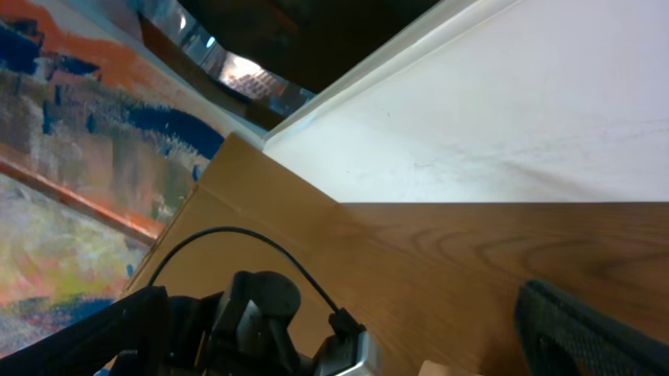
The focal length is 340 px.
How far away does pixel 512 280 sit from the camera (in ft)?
1.809

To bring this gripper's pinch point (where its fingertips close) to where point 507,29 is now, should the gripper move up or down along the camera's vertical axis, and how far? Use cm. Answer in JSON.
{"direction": "up", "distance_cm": 19.1}

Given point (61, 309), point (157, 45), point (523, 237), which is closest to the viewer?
point (523, 237)

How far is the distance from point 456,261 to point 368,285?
0.892ft

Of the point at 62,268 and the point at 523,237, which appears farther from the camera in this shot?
the point at 62,268

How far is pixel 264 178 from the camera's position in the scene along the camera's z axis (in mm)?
1214

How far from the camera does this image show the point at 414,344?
0.645 m

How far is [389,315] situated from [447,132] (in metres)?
0.429

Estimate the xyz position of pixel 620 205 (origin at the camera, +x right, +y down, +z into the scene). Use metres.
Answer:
(0.412, 0.027, 0.479)

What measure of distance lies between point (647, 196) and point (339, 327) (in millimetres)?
441

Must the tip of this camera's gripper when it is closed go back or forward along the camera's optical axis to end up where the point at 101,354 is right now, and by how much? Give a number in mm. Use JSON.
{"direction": "back", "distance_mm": 27}

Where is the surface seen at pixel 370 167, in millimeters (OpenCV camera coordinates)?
(96, -47, 837)

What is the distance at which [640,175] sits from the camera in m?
0.419

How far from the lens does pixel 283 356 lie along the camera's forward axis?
13.02 inches

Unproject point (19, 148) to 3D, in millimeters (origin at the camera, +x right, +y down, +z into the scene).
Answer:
(-876, -106, 943)

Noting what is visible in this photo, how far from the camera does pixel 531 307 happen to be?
0.084 m

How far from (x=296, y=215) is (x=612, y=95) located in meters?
1.025

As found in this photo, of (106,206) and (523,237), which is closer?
(523,237)

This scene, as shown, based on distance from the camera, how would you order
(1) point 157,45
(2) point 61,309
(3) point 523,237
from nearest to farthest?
(3) point 523,237 < (2) point 61,309 < (1) point 157,45

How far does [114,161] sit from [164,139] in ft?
0.520

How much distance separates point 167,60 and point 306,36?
0.657 meters

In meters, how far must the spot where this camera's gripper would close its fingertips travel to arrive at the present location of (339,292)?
0.910

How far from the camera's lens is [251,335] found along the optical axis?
1.020 ft

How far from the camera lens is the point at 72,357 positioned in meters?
0.061

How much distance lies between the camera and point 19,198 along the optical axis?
3.087ft

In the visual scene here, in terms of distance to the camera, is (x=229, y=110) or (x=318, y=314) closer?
(x=318, y=314)

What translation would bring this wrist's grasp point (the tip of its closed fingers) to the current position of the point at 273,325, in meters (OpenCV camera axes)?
(-0.053, 0.091, 0.212)
